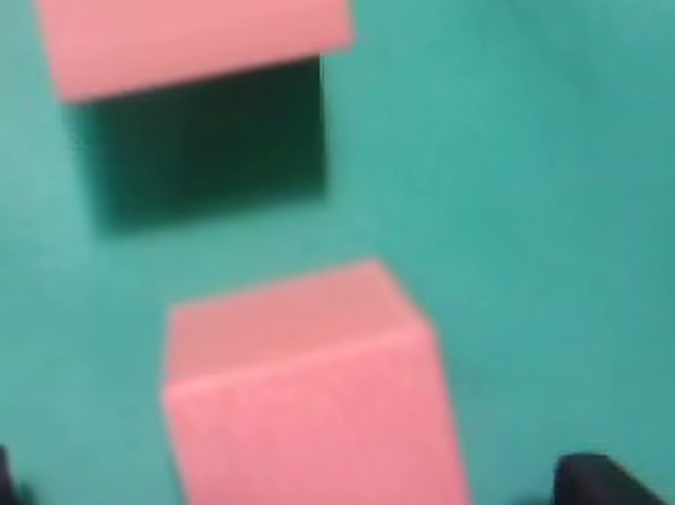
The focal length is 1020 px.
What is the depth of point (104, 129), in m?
0.13
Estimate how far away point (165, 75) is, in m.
0.10
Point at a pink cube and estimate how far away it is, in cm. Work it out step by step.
Pixel: (318, 443)
Endpoints: (183, 481), (451, 415)
Apparent span = √((451 − 183)² + (481 − 415)²) = 276 px
Physical span ≈ 3.0 cm
Depth = focal length × physical span ÷ apparent span = 1020 × 3.0 ÷ 276 = 11.1 cm
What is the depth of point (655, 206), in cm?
13.9
